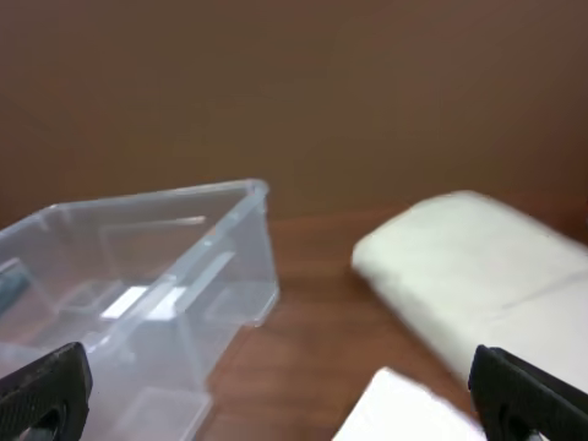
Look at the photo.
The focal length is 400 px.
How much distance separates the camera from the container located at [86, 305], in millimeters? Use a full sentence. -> The z-distance from the camera to the container located at [86, 305] is 564 millimeters.
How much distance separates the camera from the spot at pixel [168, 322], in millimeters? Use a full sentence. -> The z-distance from the camera to the spot at pixel [168, 322] is 296 millimeters.
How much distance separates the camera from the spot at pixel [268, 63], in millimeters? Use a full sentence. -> The z-distance from the camera to the spot at pixel [268, 63] is 558 millimeters.
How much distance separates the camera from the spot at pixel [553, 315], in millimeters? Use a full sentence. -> The z-distance from the camera to the spot at pixel [553, 315] is 296 millimeters.
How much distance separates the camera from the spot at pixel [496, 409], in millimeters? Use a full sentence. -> The z-distance from the camera to the spot at pixel [496, 409] is 86 millimeters.
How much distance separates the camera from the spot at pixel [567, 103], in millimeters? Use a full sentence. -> The z-distance from the camera to the spot at pixel [567, 103] is 493 millimeters.
